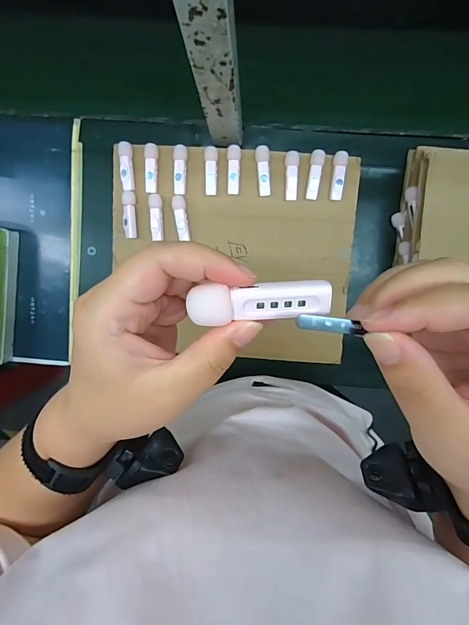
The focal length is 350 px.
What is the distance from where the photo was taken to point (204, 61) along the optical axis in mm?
317

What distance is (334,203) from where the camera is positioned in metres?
0.49

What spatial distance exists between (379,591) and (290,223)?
418mm

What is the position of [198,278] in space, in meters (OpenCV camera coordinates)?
(-0.016, -0.015, 0.152)

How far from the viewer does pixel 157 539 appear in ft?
0.63

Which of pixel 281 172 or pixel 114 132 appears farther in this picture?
pixel 114 132

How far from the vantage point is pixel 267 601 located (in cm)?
17.4

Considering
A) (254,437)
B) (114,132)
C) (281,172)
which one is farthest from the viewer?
(114,132)

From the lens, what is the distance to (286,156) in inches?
18.75

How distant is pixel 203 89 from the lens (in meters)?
0.37

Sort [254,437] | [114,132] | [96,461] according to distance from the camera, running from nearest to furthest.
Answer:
[96,461] → [254,437] → [114,132]

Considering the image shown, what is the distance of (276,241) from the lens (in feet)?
1.65

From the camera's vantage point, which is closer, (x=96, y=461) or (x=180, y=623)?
(x=180, y=623)

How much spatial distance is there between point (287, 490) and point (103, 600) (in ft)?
0.38

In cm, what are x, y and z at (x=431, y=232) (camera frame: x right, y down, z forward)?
(26.7, -10.8, 47.4)

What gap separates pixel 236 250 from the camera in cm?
51.1

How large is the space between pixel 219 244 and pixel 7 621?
1.415 ft

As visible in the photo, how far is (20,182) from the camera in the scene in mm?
568

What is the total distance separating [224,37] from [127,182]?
25.2 centimetres

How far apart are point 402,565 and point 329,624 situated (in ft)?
0.17

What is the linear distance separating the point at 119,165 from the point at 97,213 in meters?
0.12

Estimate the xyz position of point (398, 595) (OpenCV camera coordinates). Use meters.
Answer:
(0.082, 0.142, 0.175)

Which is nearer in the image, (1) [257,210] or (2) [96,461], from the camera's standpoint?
(2) [96,461]
